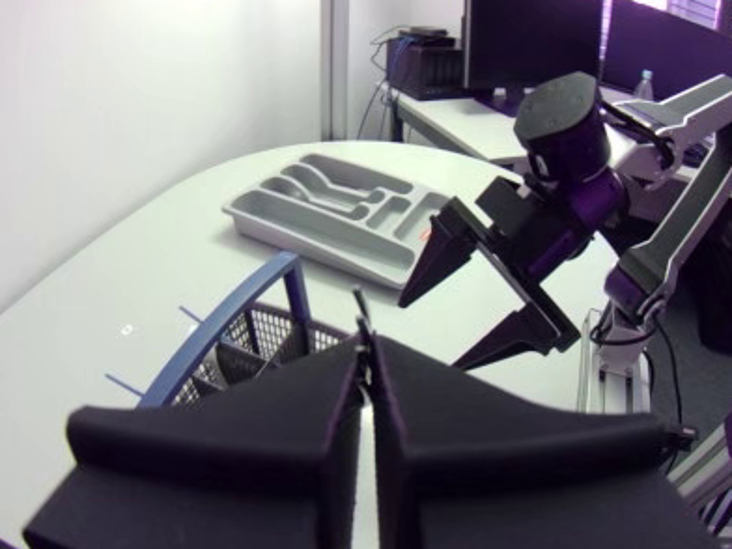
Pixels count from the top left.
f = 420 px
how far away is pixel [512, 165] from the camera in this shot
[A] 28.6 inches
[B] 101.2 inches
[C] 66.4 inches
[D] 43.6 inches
[D] 43.6 inches
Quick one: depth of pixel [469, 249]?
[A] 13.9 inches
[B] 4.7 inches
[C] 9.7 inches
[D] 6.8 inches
[A] 13.9 inches
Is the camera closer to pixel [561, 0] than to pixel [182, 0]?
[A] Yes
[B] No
[B] No
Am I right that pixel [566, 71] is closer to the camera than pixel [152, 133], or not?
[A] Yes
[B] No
[B] No
